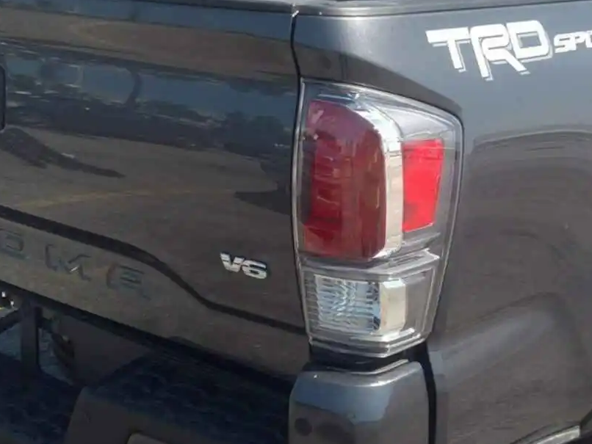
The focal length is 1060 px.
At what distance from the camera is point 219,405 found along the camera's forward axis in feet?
6.83

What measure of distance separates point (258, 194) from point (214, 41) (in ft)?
0.92

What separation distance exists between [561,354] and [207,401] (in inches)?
28.4

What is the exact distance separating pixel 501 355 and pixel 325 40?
708 mm

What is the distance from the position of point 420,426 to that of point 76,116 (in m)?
0.91

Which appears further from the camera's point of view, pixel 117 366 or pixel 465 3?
pixel 117 366

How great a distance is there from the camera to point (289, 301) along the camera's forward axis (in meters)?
1.93

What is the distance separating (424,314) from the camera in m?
1.87

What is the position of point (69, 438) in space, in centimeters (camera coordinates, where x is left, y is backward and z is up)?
(46, -224, -44)

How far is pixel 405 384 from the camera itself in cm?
185

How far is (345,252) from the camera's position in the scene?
1816 mm

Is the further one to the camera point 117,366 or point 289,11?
point 117,366

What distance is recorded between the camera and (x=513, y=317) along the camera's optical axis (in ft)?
6.68

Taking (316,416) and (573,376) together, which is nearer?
(316,416)

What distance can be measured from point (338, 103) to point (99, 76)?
0.56m

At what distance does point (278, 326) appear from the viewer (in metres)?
1.97

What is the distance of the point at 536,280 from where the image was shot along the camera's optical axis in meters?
2.06

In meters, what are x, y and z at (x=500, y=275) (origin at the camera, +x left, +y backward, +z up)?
(-0.39, -1.98, -0.10)

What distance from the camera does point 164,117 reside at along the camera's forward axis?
2.01 metres

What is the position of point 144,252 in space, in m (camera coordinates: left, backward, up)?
(0.30, -2.16, -0.06)

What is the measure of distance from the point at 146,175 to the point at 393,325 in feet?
1.90
